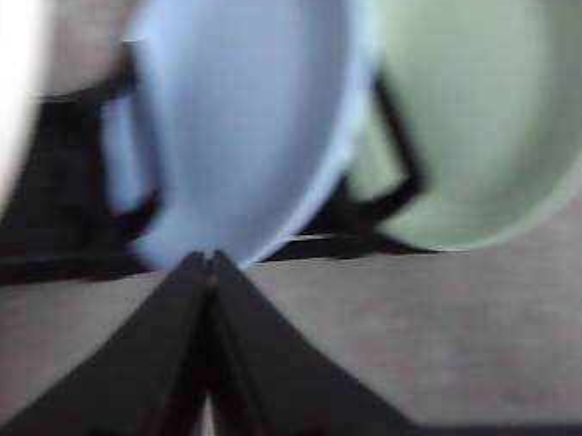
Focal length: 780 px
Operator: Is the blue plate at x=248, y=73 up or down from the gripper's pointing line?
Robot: down
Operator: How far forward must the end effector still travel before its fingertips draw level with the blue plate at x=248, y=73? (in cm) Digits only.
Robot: 30.5
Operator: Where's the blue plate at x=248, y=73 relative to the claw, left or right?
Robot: right
